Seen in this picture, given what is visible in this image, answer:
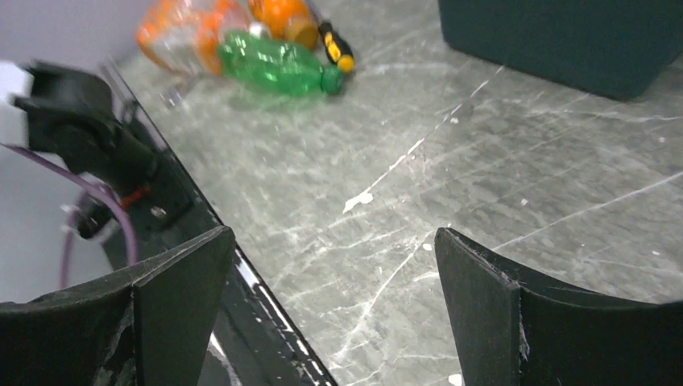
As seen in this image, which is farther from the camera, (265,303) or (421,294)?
(265,303)

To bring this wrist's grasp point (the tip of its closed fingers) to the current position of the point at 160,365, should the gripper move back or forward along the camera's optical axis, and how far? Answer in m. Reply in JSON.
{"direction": "back", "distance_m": 0.056}

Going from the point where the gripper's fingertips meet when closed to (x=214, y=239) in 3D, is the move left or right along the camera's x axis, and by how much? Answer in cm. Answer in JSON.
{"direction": "left", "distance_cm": 4.4}

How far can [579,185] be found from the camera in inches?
11.96

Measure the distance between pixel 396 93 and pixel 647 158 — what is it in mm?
245

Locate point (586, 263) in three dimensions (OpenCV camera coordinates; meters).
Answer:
(0.190, 0.057, 0.275)

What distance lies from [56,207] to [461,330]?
1.811 ft

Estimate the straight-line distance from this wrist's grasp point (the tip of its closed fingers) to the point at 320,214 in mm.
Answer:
209

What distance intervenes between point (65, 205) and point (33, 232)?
51mm

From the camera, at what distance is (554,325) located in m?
0.065

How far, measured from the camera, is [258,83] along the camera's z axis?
448mm

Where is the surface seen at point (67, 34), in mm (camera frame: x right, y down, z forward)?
(-442, -247, 545)

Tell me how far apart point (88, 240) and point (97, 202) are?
0.153 ft

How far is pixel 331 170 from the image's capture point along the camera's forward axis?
1.247 ft

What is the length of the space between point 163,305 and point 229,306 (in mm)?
262

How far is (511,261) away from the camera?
102mm

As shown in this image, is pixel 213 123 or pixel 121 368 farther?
pixel 213 123

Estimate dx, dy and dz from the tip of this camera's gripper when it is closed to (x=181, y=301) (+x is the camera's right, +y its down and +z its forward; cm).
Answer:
(-4.4, 1.4, -4.5)

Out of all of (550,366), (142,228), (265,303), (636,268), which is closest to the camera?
(550,366)

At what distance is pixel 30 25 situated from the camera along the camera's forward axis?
1.680 ft

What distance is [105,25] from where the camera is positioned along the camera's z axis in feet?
1.862

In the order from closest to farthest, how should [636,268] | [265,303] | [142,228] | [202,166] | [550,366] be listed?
[550,366] < [636,268] < [265,303] < [142,228] < [202,166]

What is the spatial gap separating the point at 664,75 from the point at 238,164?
0.449 meters

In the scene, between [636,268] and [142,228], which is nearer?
[636,268]

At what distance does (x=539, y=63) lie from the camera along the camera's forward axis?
350 mm

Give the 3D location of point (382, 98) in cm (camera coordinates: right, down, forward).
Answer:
(4.0, -10.9, 40.8)

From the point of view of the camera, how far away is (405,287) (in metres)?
0.302
